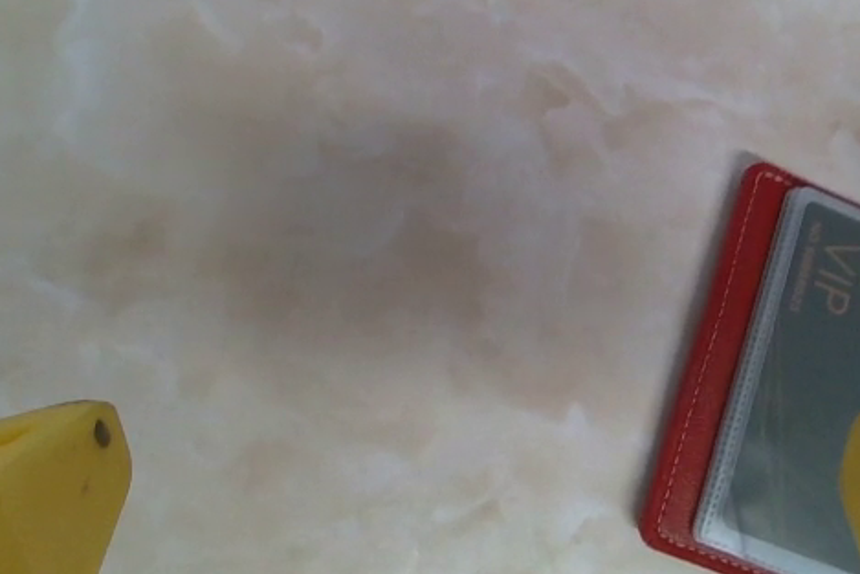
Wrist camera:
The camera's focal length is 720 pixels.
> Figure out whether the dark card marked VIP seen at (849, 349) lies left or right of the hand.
Right, as far as I can tell.
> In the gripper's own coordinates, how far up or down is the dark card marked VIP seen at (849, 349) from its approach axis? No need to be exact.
It's 2 in down in the gripper's frame.
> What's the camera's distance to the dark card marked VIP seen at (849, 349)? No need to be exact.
It's 7 in away.
